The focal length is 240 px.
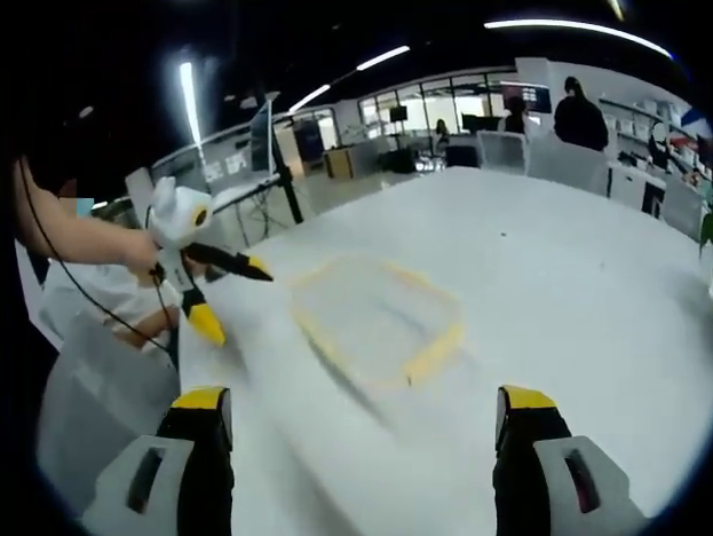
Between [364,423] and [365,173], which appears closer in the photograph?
[364,423]

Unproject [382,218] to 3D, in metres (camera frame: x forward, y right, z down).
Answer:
(0.597, 0.066, -0.125)

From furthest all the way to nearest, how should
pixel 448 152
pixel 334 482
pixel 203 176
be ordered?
pixel 203 176, pixel 448 152, pixel 334 482

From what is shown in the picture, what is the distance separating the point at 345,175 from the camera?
4.737m

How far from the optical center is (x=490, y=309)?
26.7 centimetres

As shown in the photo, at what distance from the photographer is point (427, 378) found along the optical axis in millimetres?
212

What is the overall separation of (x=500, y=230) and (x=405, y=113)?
15.465 feet

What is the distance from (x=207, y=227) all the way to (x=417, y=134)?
541.7 cm

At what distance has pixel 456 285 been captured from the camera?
1.054ft

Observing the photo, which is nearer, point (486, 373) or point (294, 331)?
point (486, 373)

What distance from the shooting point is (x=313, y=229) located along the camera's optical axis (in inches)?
24.99

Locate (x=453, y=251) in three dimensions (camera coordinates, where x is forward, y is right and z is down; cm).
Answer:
(39.8, 16.9, -3.0)

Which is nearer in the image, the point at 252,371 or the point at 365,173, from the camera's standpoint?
the point at 252,371

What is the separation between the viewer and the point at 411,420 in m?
0.179

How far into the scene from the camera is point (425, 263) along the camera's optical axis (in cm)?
38.5

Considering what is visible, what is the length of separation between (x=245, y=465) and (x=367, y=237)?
0.462 meters

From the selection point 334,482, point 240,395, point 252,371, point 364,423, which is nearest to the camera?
point 334,482

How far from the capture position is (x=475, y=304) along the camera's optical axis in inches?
11.11

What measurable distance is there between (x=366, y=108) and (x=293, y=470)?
20.247 ft

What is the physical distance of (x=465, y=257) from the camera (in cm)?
37.7

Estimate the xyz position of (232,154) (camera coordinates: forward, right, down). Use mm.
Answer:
(4554, -2807, -2604)

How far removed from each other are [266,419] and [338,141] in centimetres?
592.4

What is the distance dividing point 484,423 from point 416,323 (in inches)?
5.77
